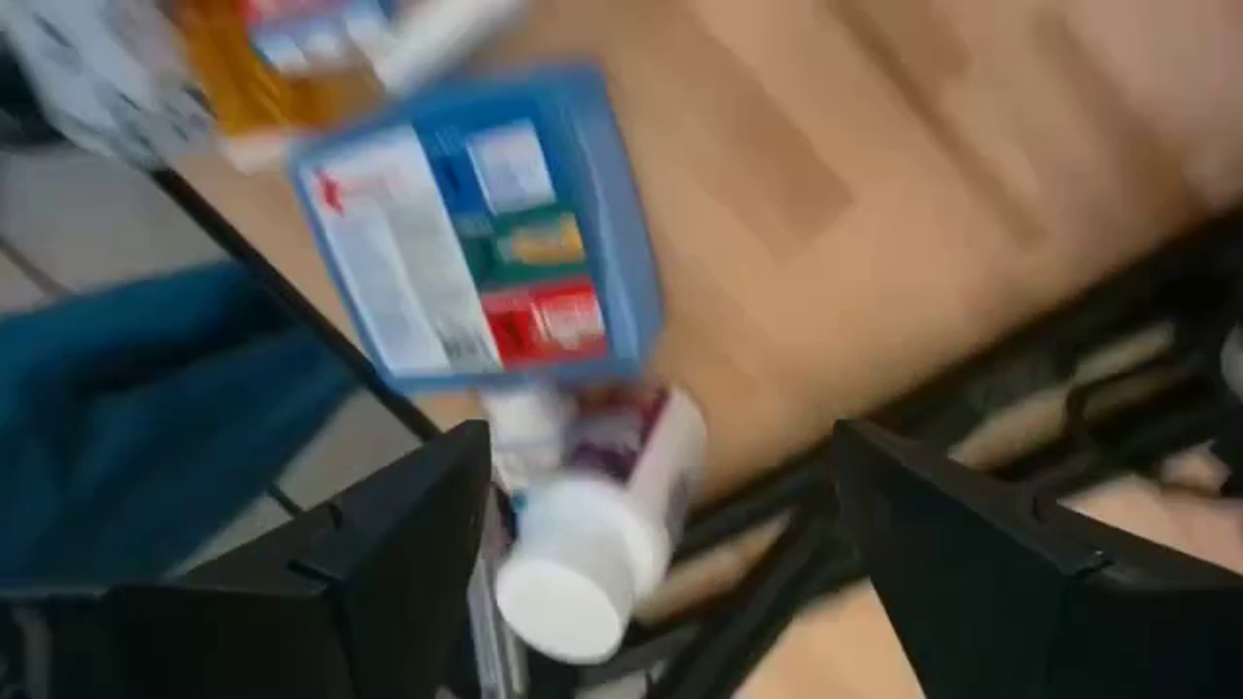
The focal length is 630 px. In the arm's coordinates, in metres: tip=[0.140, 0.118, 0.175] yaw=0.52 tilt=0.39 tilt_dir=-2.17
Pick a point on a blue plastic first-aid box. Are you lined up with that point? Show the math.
Blue plastic first-aid box: pixel (469, 195)
Where the gripper would land: (801, 181)
Offset right in the image ≈ -0.131 m
Offset up in the image ≈ -0.006 m
Image right, in the arm's axes = (cos(yaw), sin(yaw)) = (cos(0.52), sin(0.52)) = (0.868, 0.497)
Image up, in the arm's axes = (-sin(yaw), cos(yaw)) = (-0.497, 0.868)
Move = offset right × image right + offset up × image up = -0.131 × (0.868, 0.497) + (-0.006) × (-0.497, 0.868) = (-0.111, -0.070) m
Target = tip + move = (0.140, 0.118) + (-0.111, -0.070) = (0.029, 0.048) m
Length of the move = √((-0.111)² + (-0.070)²) = 0.131 m
Lined up (within 0.02 m)? 0.131 ≥ 0.02, so no
